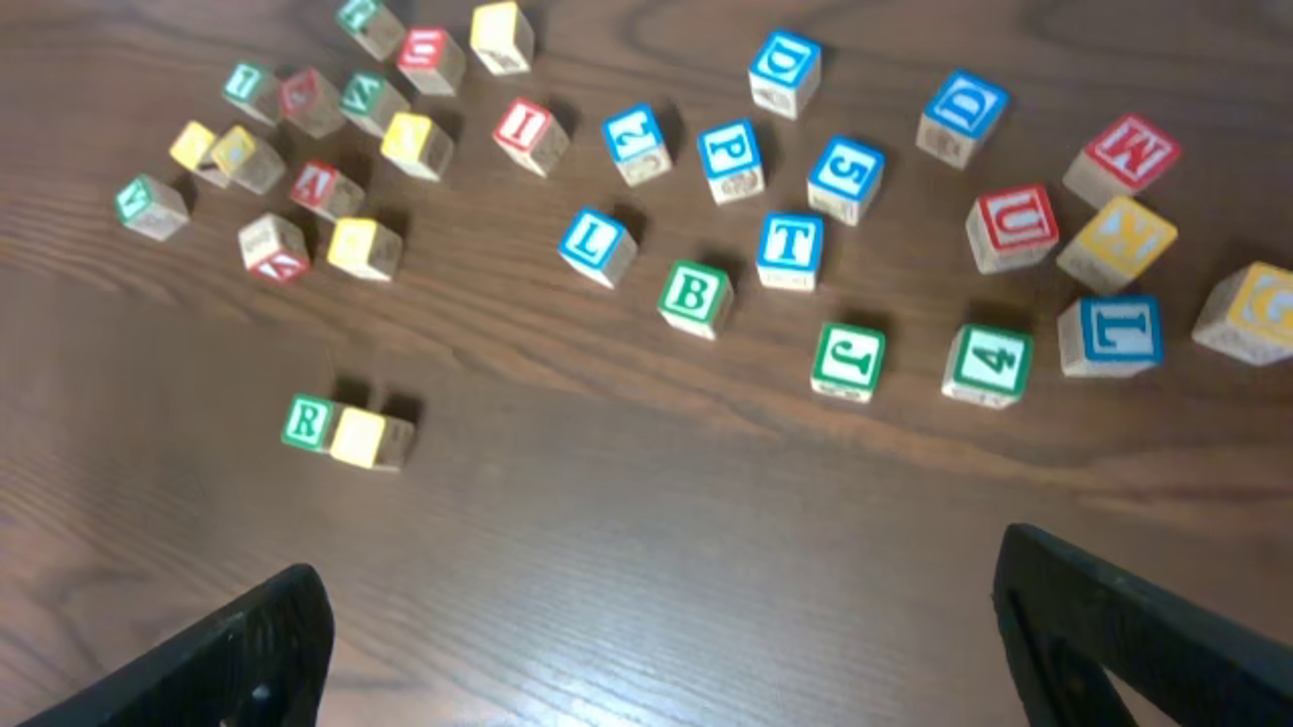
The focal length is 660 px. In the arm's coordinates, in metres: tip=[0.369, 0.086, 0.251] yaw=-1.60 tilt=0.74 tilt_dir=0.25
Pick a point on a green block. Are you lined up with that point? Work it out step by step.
Green block: at (312, 417)
Spot straight below the gripper: (765, 563)
Gap right in the picture ≈ -0.261 m
Gap up in the picture ≈ 0.081 m
Picture right, in the arm's axes = (cos(yaw), sin(yaw)) = (cos(-1.60), sin(-1.60)) = (-0.029, -1.000)
Picture up, in the arm's axes = (-sin(yaw), cos(yaw)) = (1.000, -0.029)
Move = gap right · picture right + gap up · picture up = -0.261 · (-0.029, -1.000) + 0.081 · (1.000, -0.029) = (0.089, 0.259) m
Target = tip + move = (0.369, 0.086) + (0.089, 0.259) = (0.458, 0.345) m
Distance to move = √(0.089² + 0.259²) = 0.274 m
Lined up (within 0.02 m)? 0.274 ≥ 0.02, so no
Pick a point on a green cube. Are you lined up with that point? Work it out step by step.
Green cube: at (990, 360)
Spot straight below the gripper: (765, 563)
Gap right in the picture ≈ 0.109 m
Gap up in the picture ≈ 0.090 m
Picture right, in the arm's axes = (cos(yaw), sin(yaw)) = (cos(-1.60), sin(-1.60)) = (-0.029, -1.000)
Picture up, in the arm's axes = (-sin(yaw), cos(yaw)) = (1.000, -0.029)
Move = gap right · picture right + gap up · picture up = 0.109 · (-0.029, -1.000) + 0.090 · (1.000, -0.029) = (0.087, -0.112) m
Target = tip + move = (0.369, 0.086) + (0.087, -0.112) = (0.456, -0.026) m
Distance to move = √(0.087² + (-0.112)²) = 0.142 m
Lined up (within 0.02 m)? 0.142 ≥ 0.02, so no
